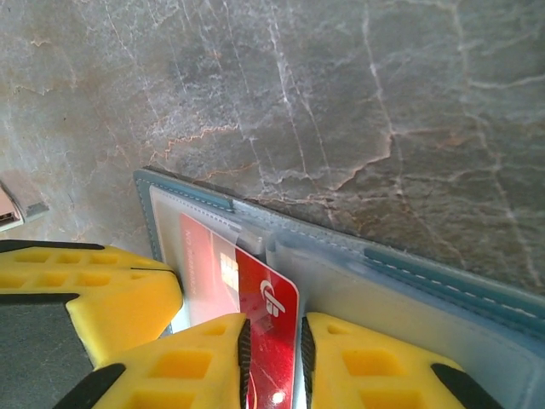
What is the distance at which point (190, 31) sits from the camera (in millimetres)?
87

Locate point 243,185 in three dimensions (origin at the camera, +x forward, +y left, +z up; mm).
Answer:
(96, 9, 5)

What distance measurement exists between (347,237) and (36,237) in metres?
0.37

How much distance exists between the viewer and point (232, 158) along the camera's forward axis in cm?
9.6

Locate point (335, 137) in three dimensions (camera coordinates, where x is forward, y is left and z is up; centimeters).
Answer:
(7.1, -1.3, 1.4)

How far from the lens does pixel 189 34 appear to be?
88mm

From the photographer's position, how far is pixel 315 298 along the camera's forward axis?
0.284 ft

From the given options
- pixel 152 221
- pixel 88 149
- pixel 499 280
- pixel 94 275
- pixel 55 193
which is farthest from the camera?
pixel 55 193

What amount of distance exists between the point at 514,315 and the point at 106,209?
0.585 feet

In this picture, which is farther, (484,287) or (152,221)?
(152,221)

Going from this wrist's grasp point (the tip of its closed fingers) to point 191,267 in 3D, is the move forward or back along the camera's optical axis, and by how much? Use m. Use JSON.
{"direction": "forward", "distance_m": 0.031}

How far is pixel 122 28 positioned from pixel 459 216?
0.11m

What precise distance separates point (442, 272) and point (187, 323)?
0.362 ft

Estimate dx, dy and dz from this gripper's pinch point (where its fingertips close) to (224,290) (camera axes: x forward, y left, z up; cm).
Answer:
(1.8, 1.8, 0.5)

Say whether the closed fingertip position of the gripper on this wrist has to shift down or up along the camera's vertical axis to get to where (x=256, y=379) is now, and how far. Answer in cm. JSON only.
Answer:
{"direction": "down", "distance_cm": 2.6}

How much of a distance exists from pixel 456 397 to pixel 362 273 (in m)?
0.03

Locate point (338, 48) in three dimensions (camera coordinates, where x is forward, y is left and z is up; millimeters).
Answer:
(63, -12, 29)

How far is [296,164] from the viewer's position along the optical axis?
81mm

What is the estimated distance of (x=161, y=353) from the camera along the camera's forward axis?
68mm

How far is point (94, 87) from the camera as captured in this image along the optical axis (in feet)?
0.44

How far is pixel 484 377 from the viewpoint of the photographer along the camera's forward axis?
0.06 m

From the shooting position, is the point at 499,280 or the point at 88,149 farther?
the point at 88,149

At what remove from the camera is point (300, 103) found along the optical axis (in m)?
0.07

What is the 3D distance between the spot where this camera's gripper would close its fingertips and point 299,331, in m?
0.006

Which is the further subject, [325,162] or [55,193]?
[55,193]

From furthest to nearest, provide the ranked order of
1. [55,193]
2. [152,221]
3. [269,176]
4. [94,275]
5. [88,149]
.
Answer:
1. [55,193]
2. [88,149]
3. [152,221]
4. [94,275]
5. [269,176]

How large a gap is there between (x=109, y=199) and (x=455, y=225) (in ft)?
0.52
